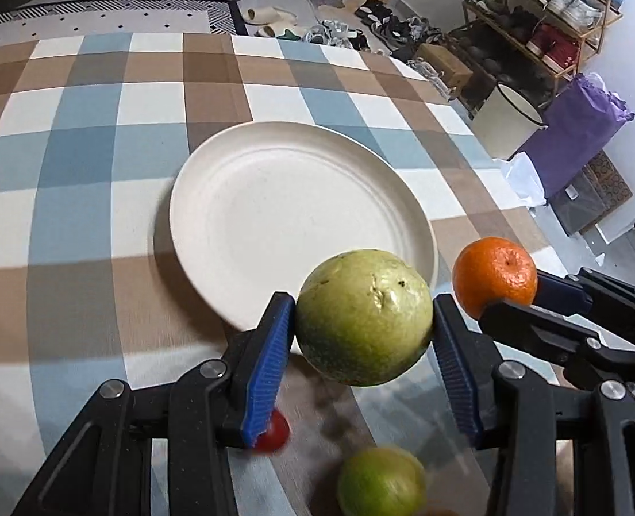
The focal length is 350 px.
Operator: Find which of the spot at (136, 320) and the spot at (581, 61) lies farther from the camera.
Robot: the spot at (581, 61)
Operator: Of the spot at (229, 277) and the spot at (240, 25), is the latter farther from the camera?
Robot: yes
Operator: The spot at (526, 62) or the spot at (270, 255): which one is farther away from the camera?
Robot: the spot at (526, 62)
Operator: what depth is the spot at (524, 57) at
Robot: about 126.1 centimeters
